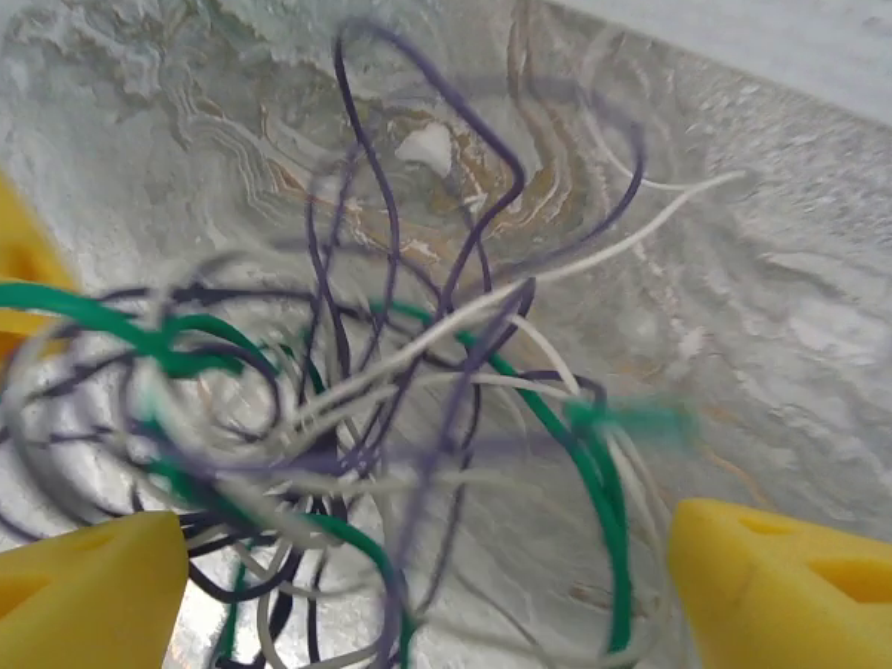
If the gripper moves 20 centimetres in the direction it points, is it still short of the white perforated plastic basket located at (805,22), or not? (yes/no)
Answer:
No
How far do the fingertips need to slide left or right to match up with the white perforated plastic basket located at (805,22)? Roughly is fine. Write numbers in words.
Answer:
Twelve centimetres to the right
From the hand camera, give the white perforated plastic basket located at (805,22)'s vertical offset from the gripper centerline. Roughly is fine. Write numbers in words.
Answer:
Eight centimetres up
